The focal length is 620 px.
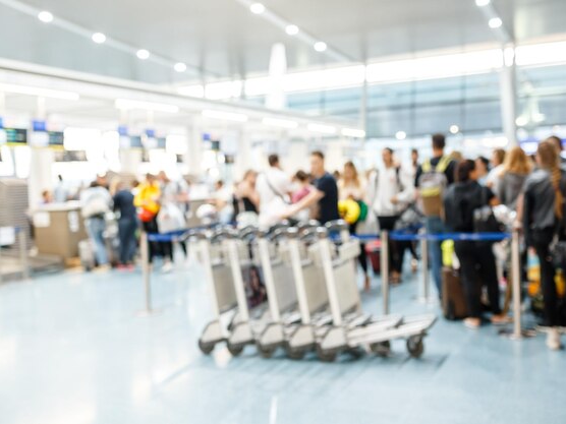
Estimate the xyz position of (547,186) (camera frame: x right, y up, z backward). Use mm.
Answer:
(1980, 191, -4650)

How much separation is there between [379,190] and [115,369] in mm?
3963

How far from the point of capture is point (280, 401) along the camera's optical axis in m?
3.93

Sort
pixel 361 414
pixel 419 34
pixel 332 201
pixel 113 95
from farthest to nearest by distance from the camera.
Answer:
pixel 419 34 → pixel 113 95 → pixel 332 201 → pixel 361 414

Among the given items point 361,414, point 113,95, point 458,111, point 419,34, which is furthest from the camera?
point 458,111

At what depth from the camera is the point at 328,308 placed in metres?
5.40

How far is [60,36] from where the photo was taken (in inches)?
441

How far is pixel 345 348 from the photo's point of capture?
4.64 m

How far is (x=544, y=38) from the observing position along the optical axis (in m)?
12.5

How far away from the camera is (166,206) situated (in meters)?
10.0

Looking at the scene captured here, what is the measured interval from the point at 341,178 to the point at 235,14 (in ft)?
10.4

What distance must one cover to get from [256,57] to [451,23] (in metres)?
4.27

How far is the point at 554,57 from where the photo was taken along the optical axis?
43.2ft

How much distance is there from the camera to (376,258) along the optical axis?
8.50 metres

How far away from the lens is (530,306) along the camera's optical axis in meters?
6.02

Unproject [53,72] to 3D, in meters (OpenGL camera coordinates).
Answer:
(-2.98, 1.81, -8.06)

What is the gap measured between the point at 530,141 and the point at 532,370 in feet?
32.1

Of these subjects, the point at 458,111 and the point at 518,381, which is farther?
the point at 458,111

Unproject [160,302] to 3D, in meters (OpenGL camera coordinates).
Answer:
(-1.45, -1.07, -7.36)

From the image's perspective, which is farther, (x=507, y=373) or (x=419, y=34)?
(x=419, y=34)

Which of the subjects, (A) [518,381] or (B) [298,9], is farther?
(B) [298,9]

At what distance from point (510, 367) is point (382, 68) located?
11.4 m

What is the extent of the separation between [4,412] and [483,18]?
994 centimetres
